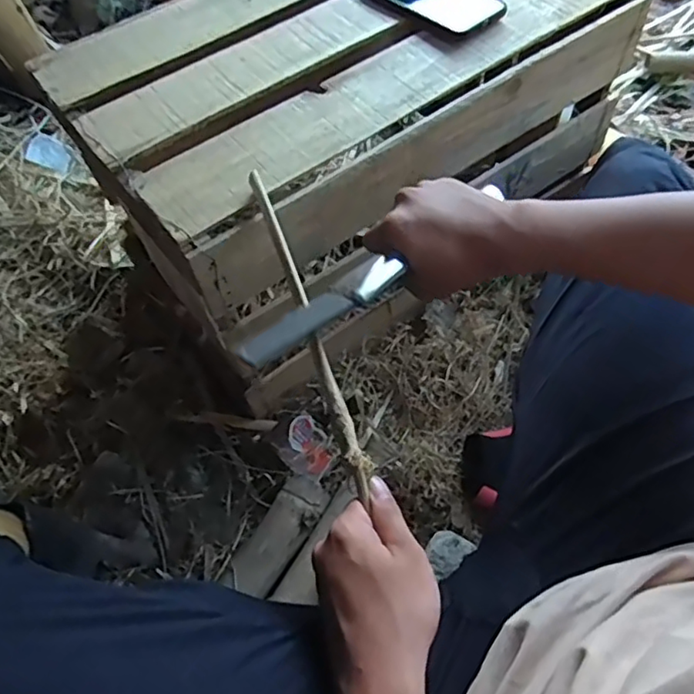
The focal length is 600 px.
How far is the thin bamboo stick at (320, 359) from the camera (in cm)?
46.2
